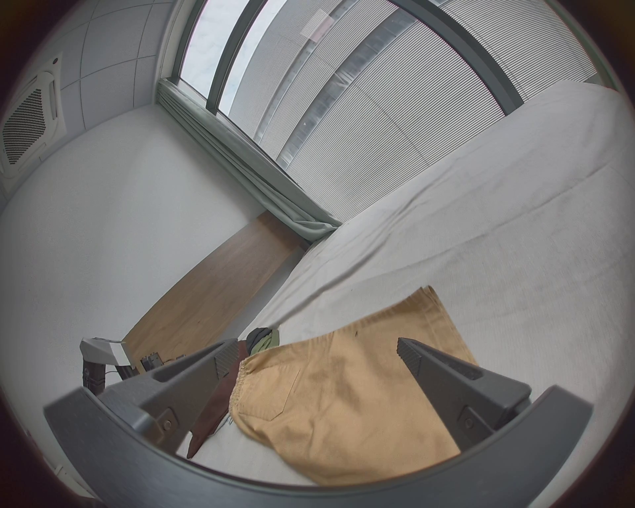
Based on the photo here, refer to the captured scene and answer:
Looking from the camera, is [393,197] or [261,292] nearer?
[393,197]

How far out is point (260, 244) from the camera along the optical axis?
1.206 metres

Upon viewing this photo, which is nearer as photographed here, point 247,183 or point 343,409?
point 343,409

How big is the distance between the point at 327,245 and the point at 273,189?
60.0 centimetres

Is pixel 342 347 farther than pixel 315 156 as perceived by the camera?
No

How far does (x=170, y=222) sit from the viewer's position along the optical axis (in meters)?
0.917

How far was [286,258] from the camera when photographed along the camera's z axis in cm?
126.8

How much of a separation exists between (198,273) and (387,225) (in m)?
1.044

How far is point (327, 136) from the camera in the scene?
3.001 ft

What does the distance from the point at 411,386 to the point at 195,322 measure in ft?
3.411

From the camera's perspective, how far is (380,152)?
839mm

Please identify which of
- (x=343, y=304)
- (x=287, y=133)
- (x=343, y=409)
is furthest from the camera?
(x=287, y=133)

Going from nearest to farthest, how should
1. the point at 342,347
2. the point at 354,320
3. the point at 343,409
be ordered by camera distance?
the point at 343,409 < the point at 342,347 < the point at 354,320

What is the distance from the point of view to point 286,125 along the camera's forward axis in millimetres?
983

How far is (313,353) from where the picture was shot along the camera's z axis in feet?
1.013

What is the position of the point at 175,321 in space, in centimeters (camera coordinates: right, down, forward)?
(-77.6, 36.3, 73.5)

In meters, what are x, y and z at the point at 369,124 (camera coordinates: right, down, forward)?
(0.287, -0.710, 0.772)

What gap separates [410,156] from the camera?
779 millimetres

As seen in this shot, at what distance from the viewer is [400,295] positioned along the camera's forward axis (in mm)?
271

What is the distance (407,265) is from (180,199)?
1.417 meters

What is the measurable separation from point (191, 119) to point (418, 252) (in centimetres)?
188.3

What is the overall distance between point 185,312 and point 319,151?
1253 millimetres

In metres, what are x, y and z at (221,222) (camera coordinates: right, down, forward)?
(-0.689, -0.237, 1.125)
